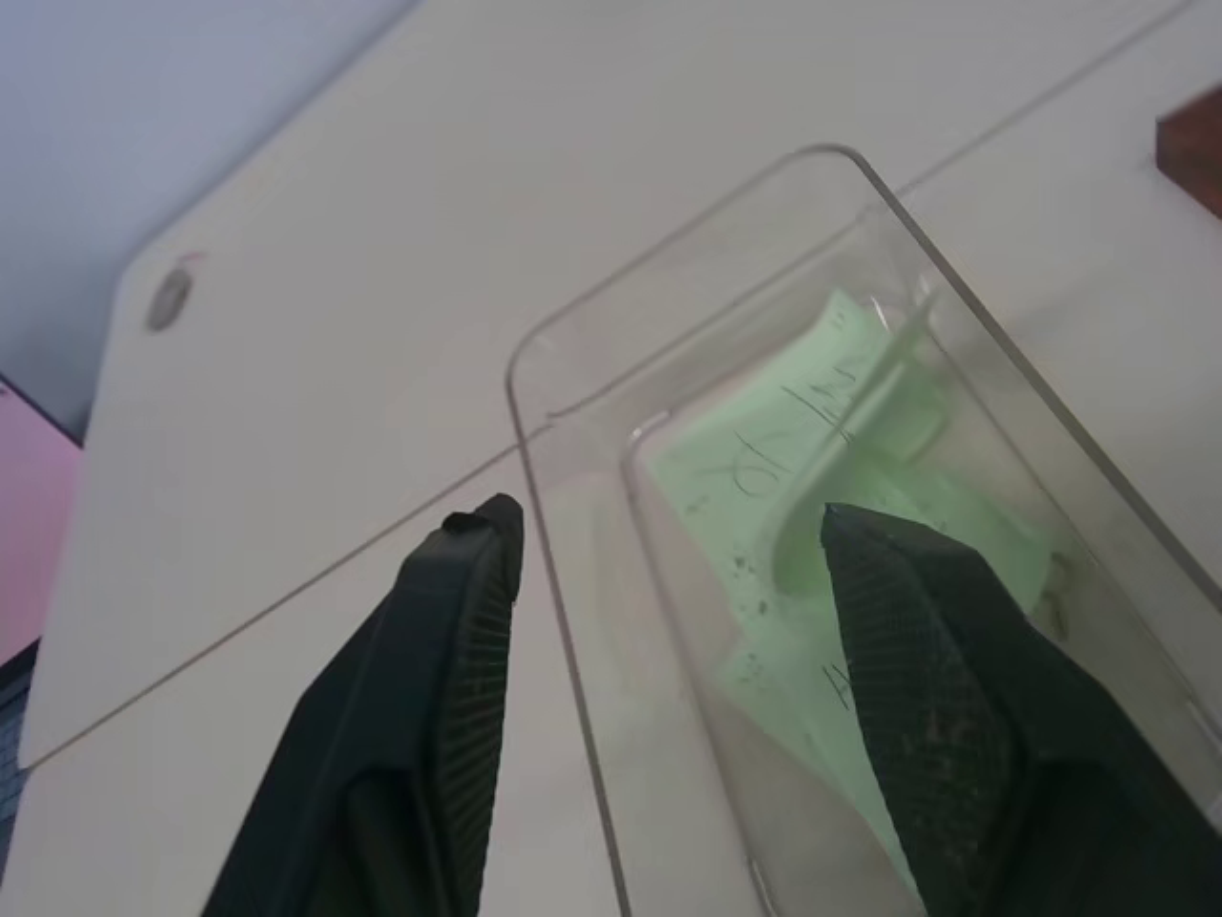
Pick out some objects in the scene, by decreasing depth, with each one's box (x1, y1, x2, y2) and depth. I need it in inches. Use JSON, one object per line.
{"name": "clear plastic container", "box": [508, 147, 1222, 917], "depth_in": 9.2}
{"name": "green paper note", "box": [651, 292, 1052, 885], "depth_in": 7.7}

